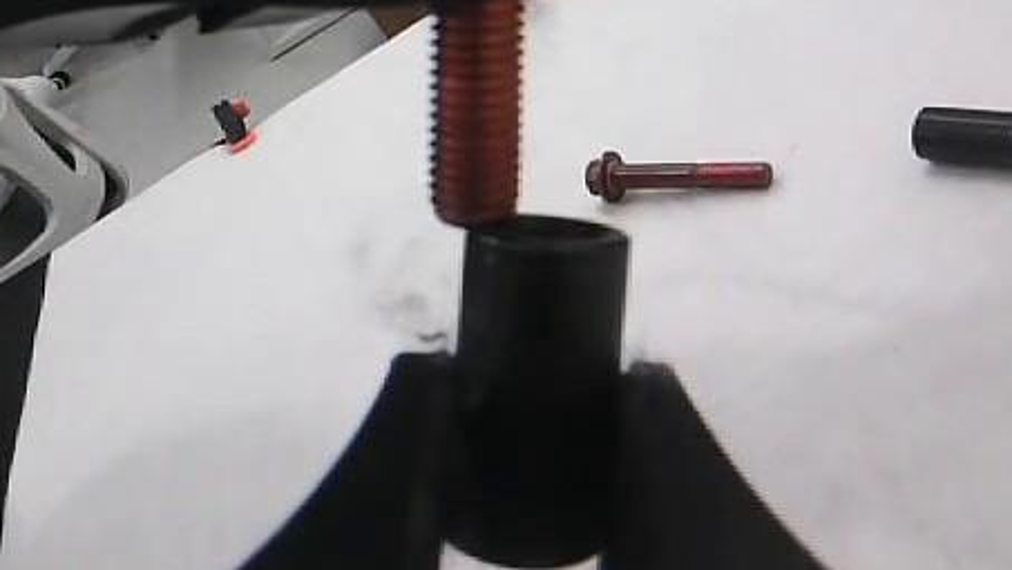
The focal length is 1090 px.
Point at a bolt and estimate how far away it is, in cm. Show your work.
Location: (610, 175)
Endpoints: (586, 177), (774, 177)
Size in the image = 774 - 586 = 188 px
Real size ≈ 7.1 cm
Depth = focal length * real size / size in the image = 1090 * 7.1 / 188 = 41.2 cm
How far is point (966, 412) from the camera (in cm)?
27.5
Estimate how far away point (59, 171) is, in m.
1.44
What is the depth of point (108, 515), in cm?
41.9
